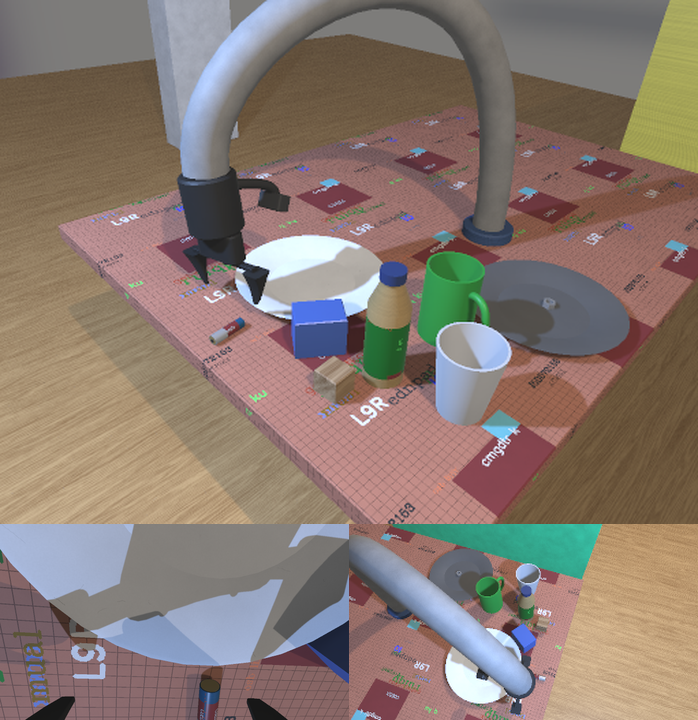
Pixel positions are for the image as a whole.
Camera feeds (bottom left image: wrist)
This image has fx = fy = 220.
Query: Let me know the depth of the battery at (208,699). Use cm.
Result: It's roughly 14.6 centimeters from the lens.
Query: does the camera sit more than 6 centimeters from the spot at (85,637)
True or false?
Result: true
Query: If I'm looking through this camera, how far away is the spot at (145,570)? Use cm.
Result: Roughly 11.3 centimeters.
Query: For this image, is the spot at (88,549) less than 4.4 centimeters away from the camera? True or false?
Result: false
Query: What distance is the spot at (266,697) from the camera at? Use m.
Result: The depth is 0.172 meters.
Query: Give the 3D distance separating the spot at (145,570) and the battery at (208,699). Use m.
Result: Looks like 0.094 meters.
